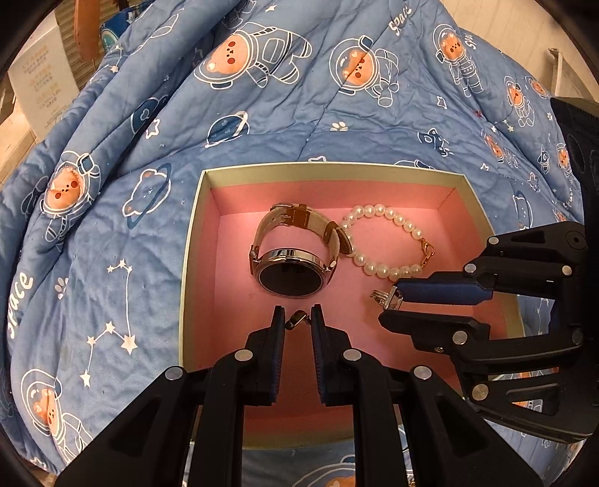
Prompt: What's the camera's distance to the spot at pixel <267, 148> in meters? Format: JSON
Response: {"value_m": 0.200}

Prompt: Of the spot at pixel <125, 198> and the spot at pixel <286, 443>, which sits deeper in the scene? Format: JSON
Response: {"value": "spot at pixel <125, 198>"}

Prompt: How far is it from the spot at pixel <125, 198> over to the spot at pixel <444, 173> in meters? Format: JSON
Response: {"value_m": 0.268}

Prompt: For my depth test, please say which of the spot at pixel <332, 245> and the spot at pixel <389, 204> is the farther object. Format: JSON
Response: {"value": "spot at pixel <389, 204>"}

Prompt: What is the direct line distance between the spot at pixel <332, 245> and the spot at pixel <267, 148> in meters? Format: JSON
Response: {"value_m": 0.119}

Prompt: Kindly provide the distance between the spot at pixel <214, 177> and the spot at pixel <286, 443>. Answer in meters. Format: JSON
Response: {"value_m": 0.151}

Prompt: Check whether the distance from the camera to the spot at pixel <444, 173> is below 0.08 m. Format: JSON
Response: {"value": false}

